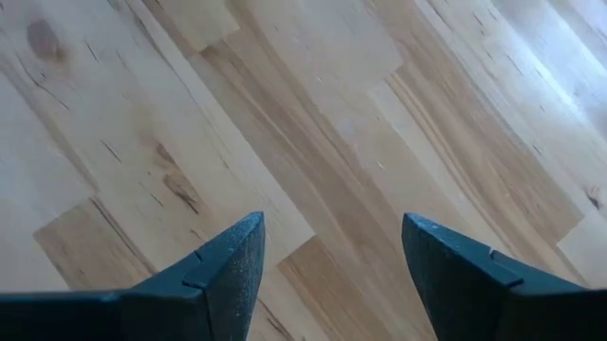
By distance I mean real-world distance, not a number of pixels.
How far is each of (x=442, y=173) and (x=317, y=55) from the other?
0.397 ft

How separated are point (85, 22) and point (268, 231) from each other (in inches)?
7.14

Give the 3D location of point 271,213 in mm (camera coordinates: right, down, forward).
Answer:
(-22, 27, 195)

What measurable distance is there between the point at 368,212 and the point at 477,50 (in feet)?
0.502

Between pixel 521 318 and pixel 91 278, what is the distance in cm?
20.7

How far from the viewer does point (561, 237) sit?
0.218 metres

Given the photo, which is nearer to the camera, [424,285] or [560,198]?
[424,285]

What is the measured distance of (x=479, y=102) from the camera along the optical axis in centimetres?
22.6

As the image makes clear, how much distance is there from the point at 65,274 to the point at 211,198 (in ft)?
0.302

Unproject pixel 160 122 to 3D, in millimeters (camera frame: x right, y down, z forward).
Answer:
(-93, -31, 195)

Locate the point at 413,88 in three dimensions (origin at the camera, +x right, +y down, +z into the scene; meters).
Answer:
(0.077, -0.060, 0.221)

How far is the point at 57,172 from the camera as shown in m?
0.183

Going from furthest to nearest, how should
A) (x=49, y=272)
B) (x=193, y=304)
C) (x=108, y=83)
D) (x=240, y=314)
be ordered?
1. (x=108, y=83)
2. (x=49, y=272)
3. (x=240, y=314)
4. (x=193, y=304)

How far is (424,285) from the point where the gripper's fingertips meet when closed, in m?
0.034

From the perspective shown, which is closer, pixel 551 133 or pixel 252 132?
pixel 252 132

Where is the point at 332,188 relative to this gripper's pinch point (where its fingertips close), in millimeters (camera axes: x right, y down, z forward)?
(6, -8, 93)

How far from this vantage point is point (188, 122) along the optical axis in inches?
7.76

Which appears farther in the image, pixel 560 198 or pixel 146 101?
pixel 560 198

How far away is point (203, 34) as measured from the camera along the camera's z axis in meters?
0.208

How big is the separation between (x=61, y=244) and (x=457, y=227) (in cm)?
24.9

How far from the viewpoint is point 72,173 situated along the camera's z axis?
0.602 feet

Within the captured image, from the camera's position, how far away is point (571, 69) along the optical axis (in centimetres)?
24.1

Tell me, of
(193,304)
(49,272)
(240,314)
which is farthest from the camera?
(49,272)

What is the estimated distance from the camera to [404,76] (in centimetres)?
22.2

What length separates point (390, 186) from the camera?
0.682ft

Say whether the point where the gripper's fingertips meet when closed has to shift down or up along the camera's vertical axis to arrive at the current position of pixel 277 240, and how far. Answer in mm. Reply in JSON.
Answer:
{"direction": "down", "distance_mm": 24}

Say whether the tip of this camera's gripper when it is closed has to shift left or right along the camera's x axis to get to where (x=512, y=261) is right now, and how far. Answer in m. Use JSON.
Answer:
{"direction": "right", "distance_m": 0.036}
